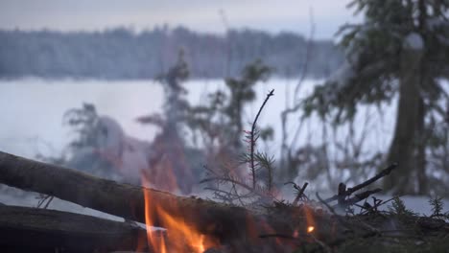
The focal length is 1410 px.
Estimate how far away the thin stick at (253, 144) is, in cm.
414.7
